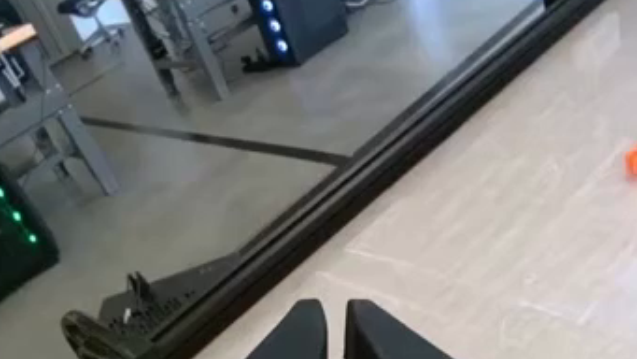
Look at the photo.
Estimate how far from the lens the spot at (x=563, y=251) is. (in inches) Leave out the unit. 12.6
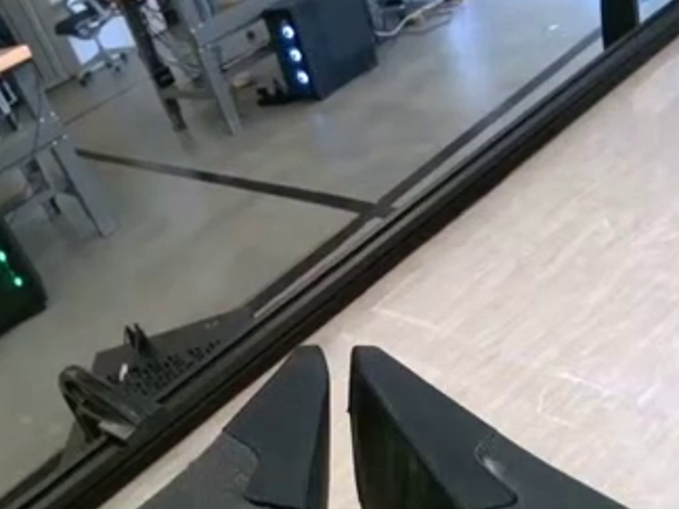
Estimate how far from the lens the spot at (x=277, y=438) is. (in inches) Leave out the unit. 2.9
